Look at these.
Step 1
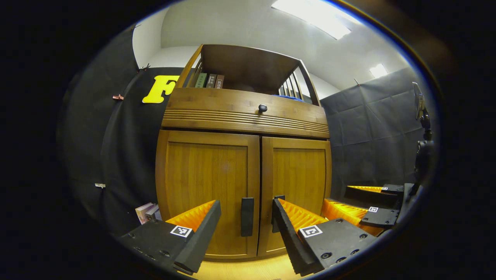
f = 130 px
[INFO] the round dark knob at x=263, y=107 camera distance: 0.337 m.
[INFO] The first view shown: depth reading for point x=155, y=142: 0.629 m.
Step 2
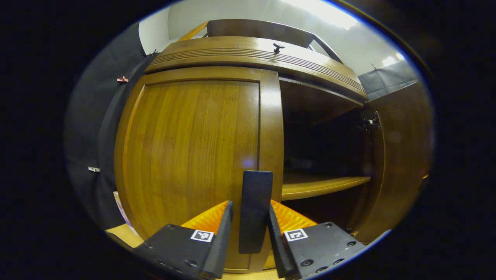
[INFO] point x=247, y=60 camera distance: 0.171 m.
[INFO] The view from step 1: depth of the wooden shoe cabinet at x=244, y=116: 0.340 m.
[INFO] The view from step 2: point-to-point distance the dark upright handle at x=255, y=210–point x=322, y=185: 0.148 m.
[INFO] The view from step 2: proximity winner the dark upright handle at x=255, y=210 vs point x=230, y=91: The dark upright handle at x=255, y=210.
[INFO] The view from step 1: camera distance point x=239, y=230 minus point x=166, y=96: -0.428 m.
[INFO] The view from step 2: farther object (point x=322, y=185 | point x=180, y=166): Point x=322, y=185.
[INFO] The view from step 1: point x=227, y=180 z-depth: 0.293 m.
